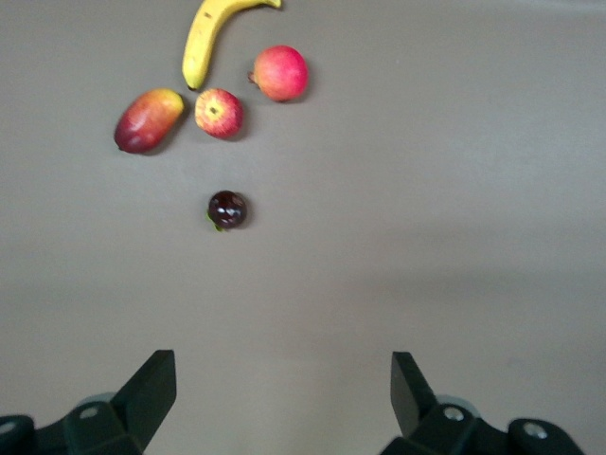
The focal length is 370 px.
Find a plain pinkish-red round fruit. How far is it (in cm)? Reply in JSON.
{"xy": [280, 68], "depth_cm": 50.7}
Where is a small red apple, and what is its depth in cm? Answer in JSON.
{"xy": [220, 113], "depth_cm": 52.4}
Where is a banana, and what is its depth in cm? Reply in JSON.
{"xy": [192, 68], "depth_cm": 55.0}
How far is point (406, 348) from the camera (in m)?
0.62
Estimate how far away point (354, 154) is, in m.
0.59
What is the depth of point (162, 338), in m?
0.63
